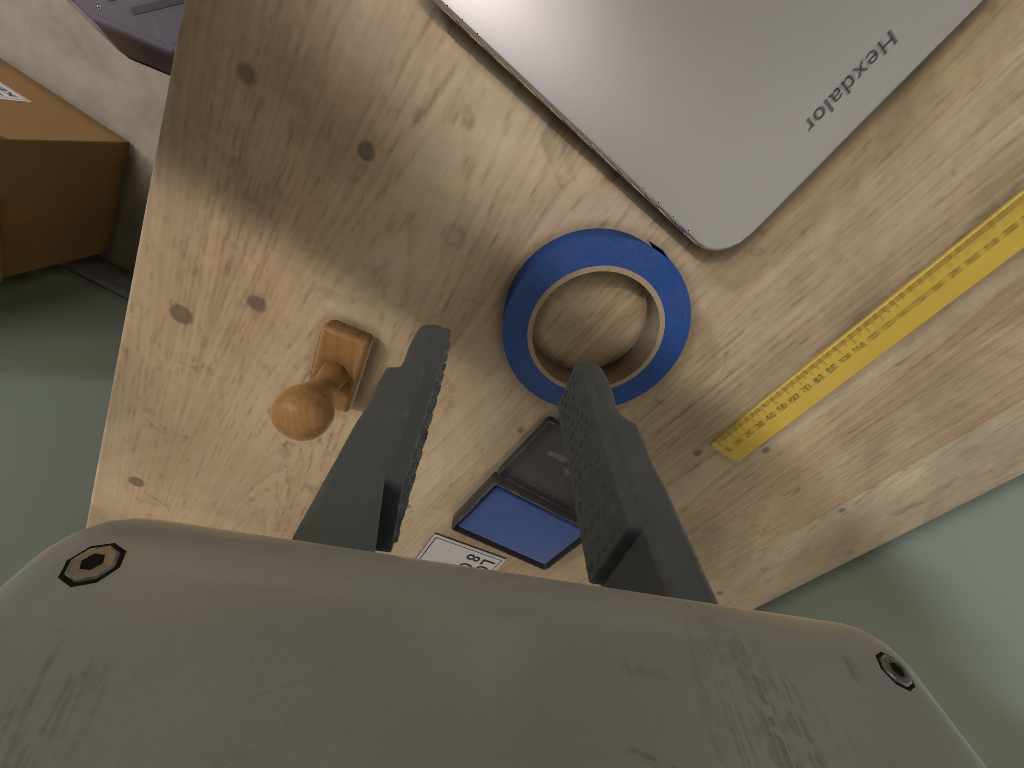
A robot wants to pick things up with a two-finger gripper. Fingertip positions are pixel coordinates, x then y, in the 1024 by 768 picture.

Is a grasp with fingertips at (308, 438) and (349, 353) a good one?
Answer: Yes

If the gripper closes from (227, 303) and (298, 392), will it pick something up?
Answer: No

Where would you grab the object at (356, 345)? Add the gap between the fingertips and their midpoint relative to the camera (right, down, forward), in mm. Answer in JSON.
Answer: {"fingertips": [[270, 379], [360, 413]], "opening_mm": 53, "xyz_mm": [-116, 8, 224]}

